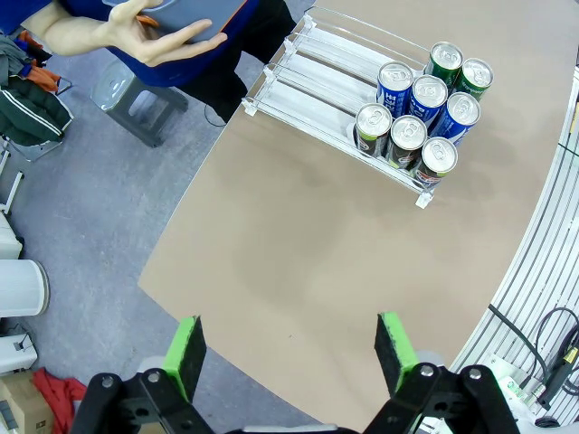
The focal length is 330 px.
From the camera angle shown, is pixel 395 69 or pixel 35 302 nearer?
pixel 395 69

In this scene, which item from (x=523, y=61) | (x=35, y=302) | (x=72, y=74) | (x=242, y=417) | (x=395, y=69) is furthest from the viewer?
(x=72, y=74)

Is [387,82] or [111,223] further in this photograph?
[111,223]

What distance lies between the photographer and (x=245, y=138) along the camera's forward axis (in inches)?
23.68

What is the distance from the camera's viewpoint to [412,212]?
1.730 ft

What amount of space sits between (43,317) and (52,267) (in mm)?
389

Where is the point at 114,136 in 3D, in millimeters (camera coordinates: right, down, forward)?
(-1070, -505, 1733)

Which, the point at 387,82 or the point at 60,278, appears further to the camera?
the point at 60,278

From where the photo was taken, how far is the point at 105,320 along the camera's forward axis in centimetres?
160.4

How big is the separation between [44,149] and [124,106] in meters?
1.149

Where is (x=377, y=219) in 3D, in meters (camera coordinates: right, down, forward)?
(0.148, 0.000, 0.538)

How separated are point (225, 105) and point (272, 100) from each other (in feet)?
1.306

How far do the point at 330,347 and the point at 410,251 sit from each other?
0.214 m

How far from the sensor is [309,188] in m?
0.567

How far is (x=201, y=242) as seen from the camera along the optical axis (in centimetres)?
59.9

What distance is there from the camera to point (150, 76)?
67.2cm

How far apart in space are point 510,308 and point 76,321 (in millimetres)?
2156

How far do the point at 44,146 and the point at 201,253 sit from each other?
83.52 inches

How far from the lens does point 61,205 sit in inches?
69.76

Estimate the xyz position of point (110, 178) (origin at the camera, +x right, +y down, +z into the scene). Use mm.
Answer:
(-1054, -238, 1699)

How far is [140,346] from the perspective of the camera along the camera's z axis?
1541mm

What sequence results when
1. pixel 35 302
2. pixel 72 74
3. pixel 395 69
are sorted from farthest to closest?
pixel 72 74 > pixel 35 302 > pixel 395 69

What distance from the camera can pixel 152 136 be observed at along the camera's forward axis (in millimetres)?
1585
